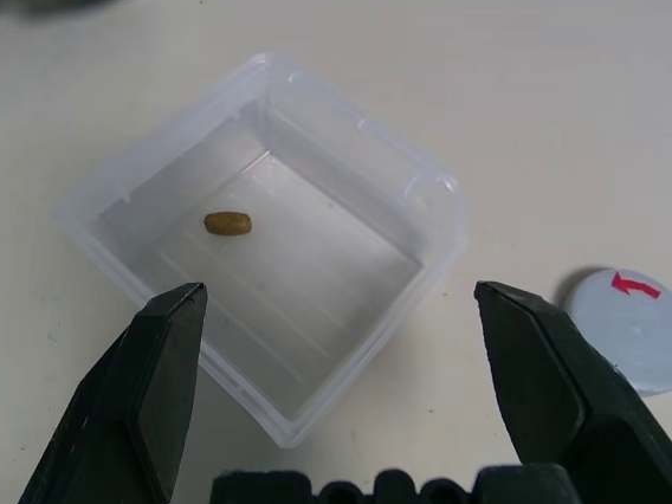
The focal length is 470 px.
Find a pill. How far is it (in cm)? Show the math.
Location: (227, 223)
Endpoints: (204, 224), (251, 224)
Span in the image = 251 - 204 = 47 px
Actual span ≈ 2.0 cm
Depth = focal length · actual span / span in the image = 470 · 2.0 / 47 = 20.0 cm
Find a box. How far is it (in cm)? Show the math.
Location: (407, 195)
Endpoints: (171, 119), (390, 336)
Span in the image = √((390 - 171)² + (336 - 119)²) = 308 px
Actual span ≈ 12.3 cm
Depth = focal length · actual span / span in the image = 470 · 12.3 / 308 = 18.8 cm
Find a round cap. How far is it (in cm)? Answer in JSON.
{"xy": [632, 331], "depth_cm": 17.9}
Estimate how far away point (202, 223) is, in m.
0.204
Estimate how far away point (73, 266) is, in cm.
19.5
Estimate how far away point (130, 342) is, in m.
0.096
